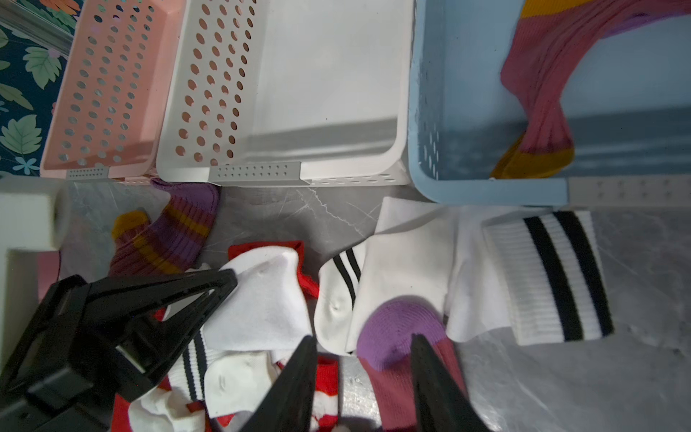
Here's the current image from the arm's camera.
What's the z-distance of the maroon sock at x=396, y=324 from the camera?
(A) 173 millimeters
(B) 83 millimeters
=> (A)
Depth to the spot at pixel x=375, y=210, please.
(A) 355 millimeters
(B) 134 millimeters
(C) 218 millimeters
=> (C)
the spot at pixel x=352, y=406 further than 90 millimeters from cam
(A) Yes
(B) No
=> (A)
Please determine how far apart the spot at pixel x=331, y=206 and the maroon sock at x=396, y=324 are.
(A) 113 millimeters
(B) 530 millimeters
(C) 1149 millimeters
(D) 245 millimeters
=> (A)
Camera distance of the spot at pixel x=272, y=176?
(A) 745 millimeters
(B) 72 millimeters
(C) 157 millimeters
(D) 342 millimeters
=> (C)
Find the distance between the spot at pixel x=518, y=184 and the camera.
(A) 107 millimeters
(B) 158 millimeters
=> (A)
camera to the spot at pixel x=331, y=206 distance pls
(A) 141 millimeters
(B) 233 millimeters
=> (B)
